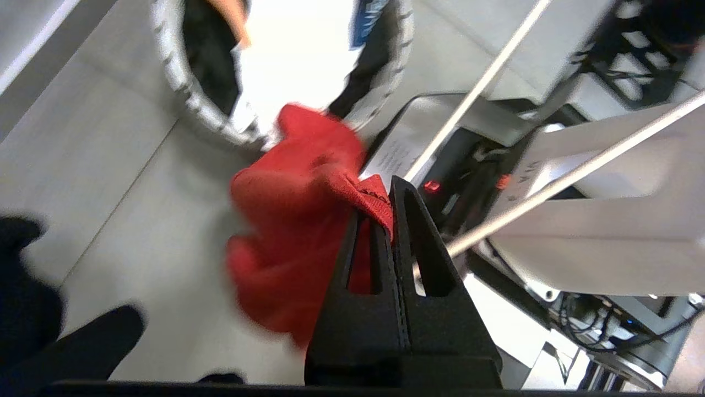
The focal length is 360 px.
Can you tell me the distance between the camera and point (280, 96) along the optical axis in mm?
543

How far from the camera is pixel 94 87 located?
787 millimetres

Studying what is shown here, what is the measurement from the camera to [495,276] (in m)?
0.445

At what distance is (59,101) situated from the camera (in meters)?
0.773

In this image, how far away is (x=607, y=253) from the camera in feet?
0.963

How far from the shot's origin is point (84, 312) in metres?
0.778

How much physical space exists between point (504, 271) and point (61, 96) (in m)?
0.937

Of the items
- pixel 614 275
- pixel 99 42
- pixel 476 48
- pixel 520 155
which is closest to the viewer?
pixel 614 275

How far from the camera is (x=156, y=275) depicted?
80.7 cm

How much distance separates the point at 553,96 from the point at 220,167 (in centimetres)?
68.3

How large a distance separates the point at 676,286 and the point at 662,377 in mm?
460

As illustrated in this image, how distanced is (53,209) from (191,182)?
0.942 ft

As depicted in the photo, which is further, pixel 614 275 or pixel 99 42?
pixel 99 42

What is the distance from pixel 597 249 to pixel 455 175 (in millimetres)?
377

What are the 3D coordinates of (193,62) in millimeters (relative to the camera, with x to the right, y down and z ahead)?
(-245, -213, 548)

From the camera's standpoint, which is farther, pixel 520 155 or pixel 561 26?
pixel 561 26

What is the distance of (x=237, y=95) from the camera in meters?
0.538

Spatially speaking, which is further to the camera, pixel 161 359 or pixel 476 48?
pixel 476 48

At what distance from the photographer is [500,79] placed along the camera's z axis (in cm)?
100.9

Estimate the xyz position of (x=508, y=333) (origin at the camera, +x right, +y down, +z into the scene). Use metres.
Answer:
(0.190, 0.162, 0.440)

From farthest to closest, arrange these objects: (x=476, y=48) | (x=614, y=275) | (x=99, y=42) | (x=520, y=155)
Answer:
(x=476, y=48) → (x=99, y=42) → (x=520, y=155) → (x=614, y=275)

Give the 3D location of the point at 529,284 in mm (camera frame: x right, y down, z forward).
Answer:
(219, 103, 449)

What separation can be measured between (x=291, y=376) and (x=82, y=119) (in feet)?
2.455
